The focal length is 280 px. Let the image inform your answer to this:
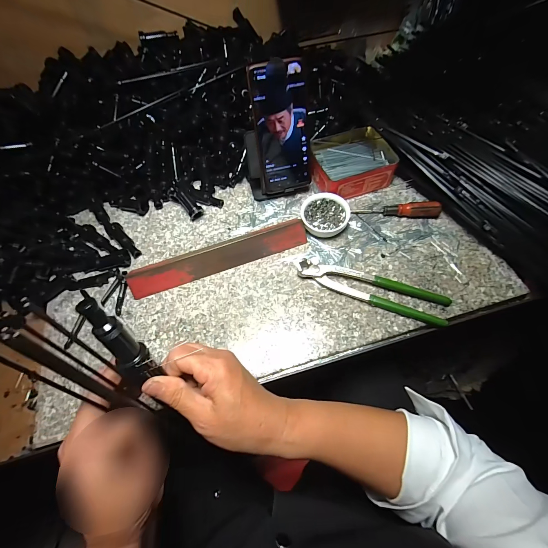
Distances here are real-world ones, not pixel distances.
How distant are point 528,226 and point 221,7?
23.66 inches

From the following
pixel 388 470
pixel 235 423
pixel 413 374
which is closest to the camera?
pixel 235 423

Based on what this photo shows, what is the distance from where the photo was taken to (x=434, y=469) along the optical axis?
24.5 cm

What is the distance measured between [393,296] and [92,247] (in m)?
0.45

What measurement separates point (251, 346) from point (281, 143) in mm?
292

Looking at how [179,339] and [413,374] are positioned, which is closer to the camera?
[179,339]

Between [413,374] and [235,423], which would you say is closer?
[235,423]

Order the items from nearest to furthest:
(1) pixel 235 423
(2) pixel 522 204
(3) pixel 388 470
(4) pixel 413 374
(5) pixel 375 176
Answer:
1. (1) pixel 235 423
2. (3) pixel 388 470
3. (2) pixel 522 204
4. (5) pixel 375 176
5. (4) pixel 413 374

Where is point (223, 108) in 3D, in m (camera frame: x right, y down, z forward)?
(-0.084, -0.277, 0.471)

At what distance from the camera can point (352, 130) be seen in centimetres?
48.7

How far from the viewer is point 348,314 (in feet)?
1.22

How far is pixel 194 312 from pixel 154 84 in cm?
39.2

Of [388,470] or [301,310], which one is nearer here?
[388,470]

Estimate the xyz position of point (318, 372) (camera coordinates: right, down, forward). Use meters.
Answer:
(0.088, 0.195, 0.557)

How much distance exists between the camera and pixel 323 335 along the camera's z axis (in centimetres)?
35.9

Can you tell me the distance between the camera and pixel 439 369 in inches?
31.23

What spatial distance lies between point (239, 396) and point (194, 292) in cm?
20.4

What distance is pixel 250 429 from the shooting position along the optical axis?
8.81 inches

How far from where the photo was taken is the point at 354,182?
442mm

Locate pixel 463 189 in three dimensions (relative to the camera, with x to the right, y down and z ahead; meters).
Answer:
(0.266, -0.118, 0.395)

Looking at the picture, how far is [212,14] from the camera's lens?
1.634 feet

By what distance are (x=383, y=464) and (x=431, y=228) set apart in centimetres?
33.3

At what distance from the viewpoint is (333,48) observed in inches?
23.69
